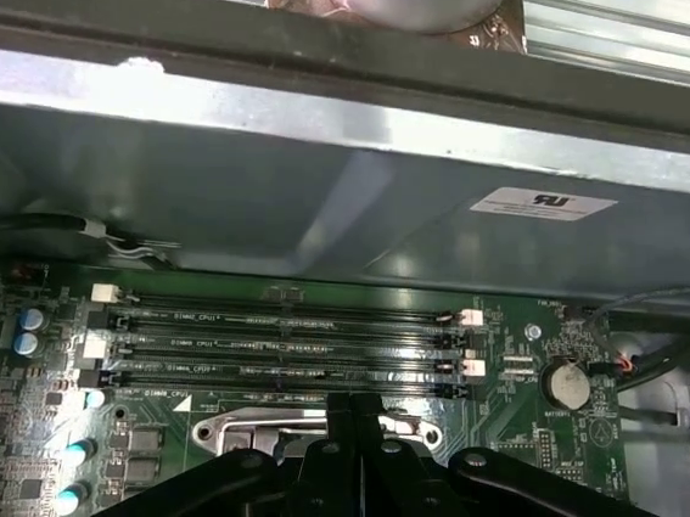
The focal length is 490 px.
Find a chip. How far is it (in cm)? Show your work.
Location: (141, 468)
Opposite edges: (127, 470), (157, 470)
Size in pixels = 157 - 127 = 30 px
Actual size: about 1.1 cm
Depth = focal length * actual size / size in pixels = 490 * 1.1 / 30 = 18.0 cm
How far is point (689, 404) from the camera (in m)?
0.251
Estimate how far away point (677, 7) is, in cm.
34.1
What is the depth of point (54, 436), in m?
0.176
